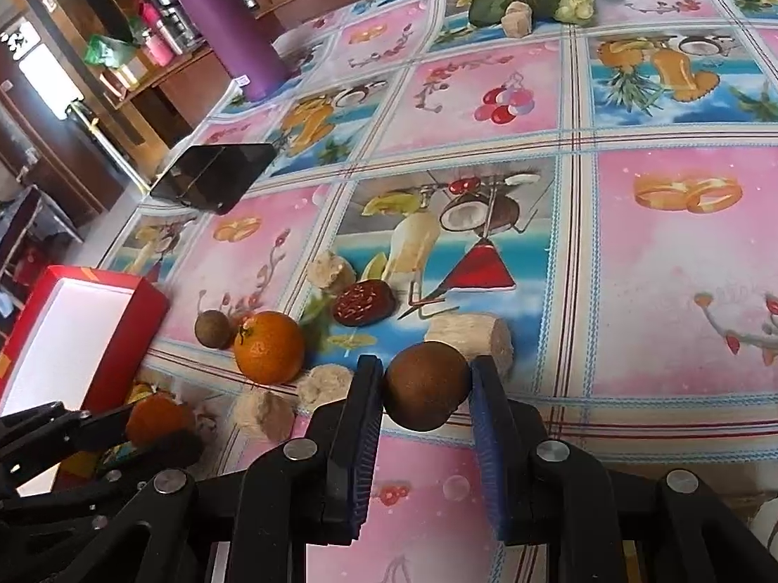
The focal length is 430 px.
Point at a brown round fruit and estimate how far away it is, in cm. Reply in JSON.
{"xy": [430, 375], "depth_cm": 11.5}
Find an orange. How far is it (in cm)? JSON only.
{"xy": [269, 340], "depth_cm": 18.1}
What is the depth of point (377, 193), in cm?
25.7
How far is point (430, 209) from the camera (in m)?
0.23
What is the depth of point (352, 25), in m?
0.49
